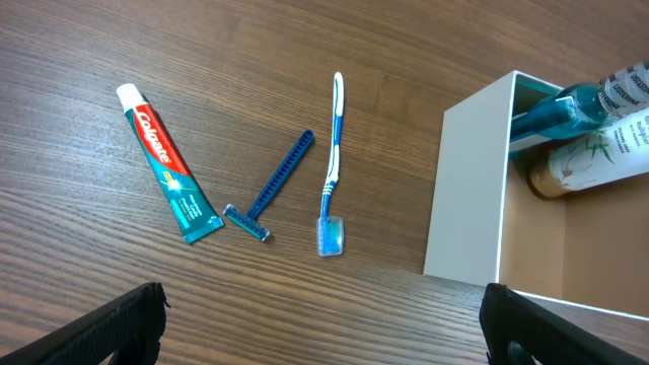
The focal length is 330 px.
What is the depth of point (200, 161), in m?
0.300
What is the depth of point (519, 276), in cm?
36.5
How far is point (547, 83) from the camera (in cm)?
28.6
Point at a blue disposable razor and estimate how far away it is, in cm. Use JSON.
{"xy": [271, 188], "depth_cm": 30.6}
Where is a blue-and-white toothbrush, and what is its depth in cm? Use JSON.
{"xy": [332, 166], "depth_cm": 32.3}
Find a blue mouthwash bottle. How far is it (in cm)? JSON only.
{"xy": [573, 101], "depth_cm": 24.7}
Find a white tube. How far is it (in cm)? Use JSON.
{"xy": [614, 147], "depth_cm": 29.7}
